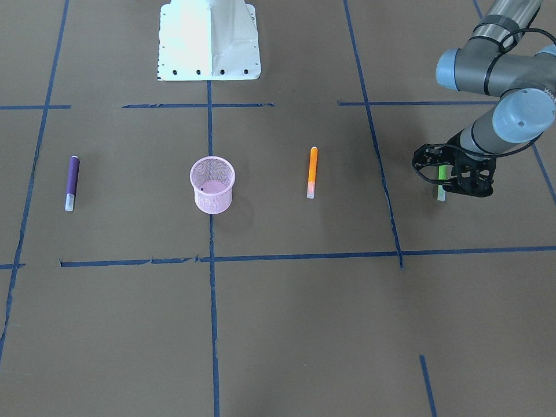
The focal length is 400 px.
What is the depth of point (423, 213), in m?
0.898
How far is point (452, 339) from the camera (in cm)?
78.4
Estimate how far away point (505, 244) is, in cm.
87.9
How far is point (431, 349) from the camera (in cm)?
77.9
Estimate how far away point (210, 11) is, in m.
0.914
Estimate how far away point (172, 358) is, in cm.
75.2
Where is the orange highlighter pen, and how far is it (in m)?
(313, 172), 0.921 m
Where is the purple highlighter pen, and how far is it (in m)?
(74, 166), 0.899 m
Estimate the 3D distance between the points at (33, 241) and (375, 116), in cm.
84.8
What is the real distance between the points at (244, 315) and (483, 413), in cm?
47.3
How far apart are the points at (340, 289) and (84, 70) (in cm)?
82.3
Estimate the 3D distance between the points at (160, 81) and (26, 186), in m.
0.408
